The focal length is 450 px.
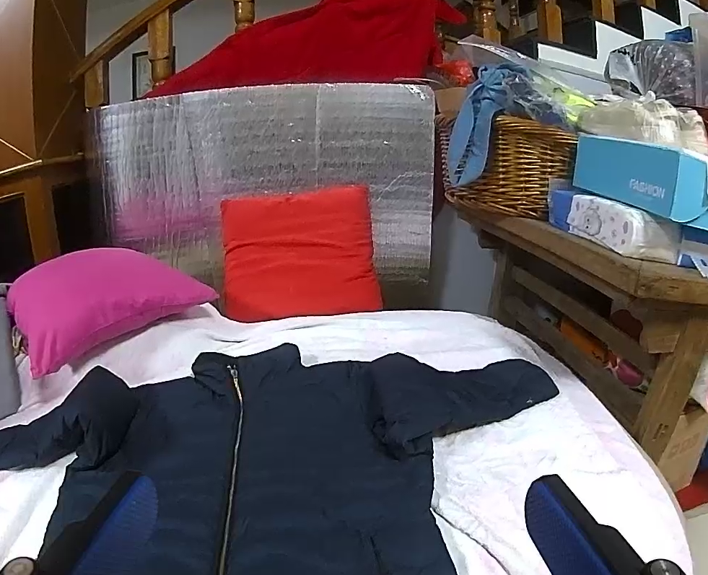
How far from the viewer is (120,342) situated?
31.37 inches

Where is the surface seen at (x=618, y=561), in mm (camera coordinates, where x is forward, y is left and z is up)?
(66, -56, -54)

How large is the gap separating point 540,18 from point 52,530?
1.839 metres

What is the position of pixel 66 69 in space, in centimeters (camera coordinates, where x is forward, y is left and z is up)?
(100.8, 84.1, 69.1)

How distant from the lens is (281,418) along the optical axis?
60.7 cm

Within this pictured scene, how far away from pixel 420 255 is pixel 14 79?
1.282 meters

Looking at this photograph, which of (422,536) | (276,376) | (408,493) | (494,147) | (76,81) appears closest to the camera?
(422,536)

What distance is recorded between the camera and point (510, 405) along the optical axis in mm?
644

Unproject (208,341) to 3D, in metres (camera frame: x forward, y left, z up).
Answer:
(0.868, 0.296, -0.107)

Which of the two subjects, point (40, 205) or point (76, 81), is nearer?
point (40, 205)

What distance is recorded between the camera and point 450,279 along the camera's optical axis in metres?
1.399

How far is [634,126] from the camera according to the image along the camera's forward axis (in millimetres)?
663

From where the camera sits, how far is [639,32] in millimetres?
1247

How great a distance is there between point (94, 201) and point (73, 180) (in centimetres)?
9.6

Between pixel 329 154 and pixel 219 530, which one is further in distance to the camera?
pixel 329 154

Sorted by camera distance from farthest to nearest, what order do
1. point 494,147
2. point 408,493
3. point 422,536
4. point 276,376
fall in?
point 494,147 > point 276,376 > point 408,493 > point 422,536

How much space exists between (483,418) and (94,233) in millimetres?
1185

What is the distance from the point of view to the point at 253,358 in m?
0.711

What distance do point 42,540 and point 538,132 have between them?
42.28 inches

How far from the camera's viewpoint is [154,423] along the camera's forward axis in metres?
0.601

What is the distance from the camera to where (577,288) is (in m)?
1.074

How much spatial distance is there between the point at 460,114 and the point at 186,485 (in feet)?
2.758

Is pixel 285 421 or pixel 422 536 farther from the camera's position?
pixel 285 421
